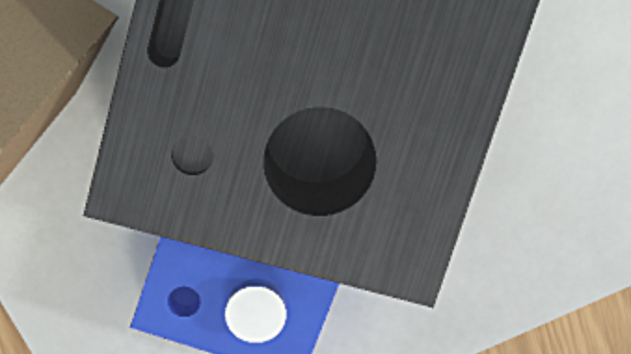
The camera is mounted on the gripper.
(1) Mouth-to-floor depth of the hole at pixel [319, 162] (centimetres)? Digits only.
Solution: 4
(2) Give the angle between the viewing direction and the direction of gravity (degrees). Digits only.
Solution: 17
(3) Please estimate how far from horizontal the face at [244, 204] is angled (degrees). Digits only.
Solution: 0
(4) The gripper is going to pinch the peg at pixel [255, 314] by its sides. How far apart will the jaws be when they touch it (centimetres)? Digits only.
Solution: 2
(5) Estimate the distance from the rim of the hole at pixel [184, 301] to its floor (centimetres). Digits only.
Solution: 1
